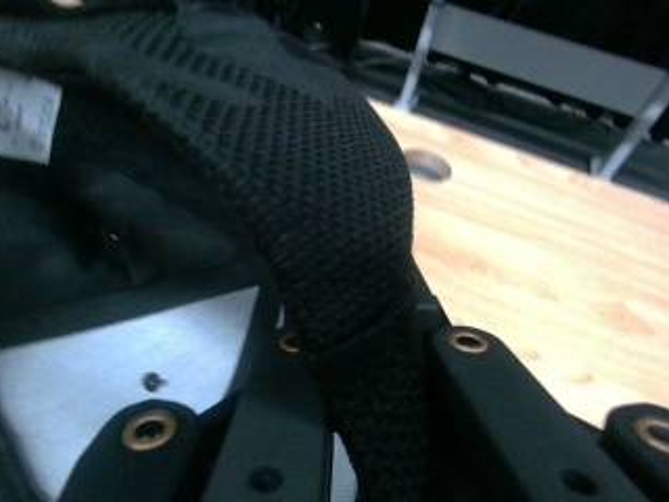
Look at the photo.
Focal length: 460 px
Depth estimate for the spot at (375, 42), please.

~2083 millimetres.

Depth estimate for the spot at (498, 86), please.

~2008 millimetres.

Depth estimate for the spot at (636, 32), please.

~1666 millimetres.

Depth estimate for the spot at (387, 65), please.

~1969 millimetres.

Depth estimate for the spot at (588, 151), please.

~1796 millimetres.

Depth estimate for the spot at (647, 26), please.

~1643 millimetres.

